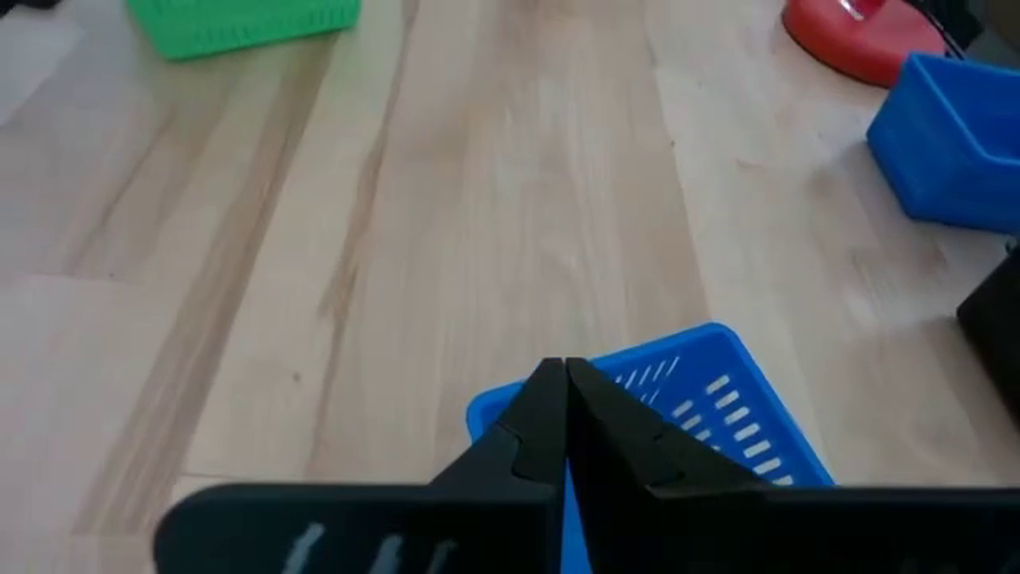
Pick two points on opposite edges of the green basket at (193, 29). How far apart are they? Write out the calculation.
Physical span ≈ 10.9 cm
Edge pixels: (144, 29), (335, 29)
Span in pixels = 335 - 144 = 191 px
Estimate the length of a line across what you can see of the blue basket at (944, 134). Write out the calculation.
Physical span ≈ 11.8 cm
Edge pixels: (943, 58), (943, 222)
Span in pixels = 222 - 58 = 164 px
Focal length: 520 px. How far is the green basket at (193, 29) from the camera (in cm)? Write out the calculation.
Distance from the camera = focal length * physical span / span in pixels = 520 * 10.9 / 191 = 29.7 cm
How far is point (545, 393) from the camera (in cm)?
8.6
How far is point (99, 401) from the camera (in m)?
0.200
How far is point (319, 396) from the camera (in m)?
0.217
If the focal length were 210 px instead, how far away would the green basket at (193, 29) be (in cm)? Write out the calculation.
Distance from the camera = focal length * physical span / span in pixels = 210 * 10.9 / 191 = 12.0 cm
